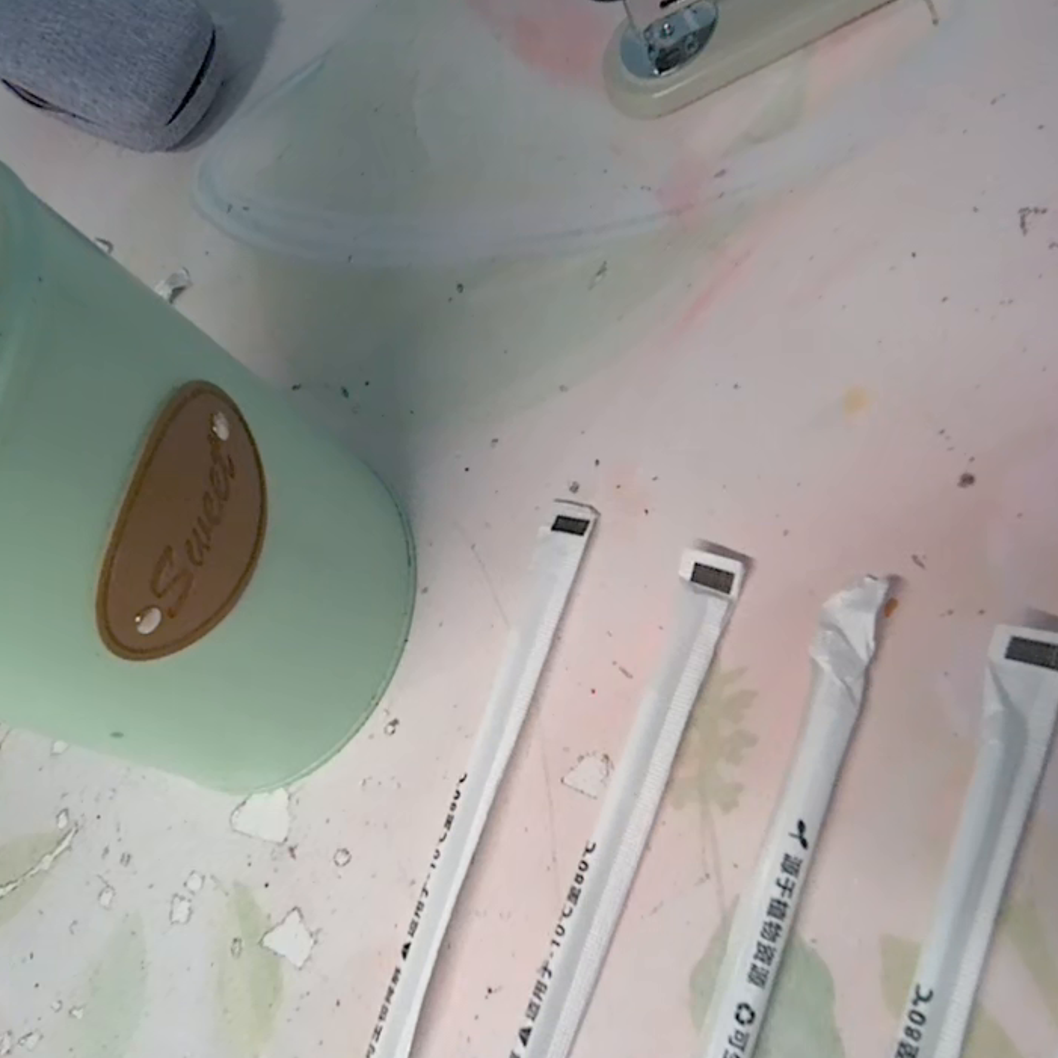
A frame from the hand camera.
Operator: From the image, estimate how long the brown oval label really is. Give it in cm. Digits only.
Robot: 5.6
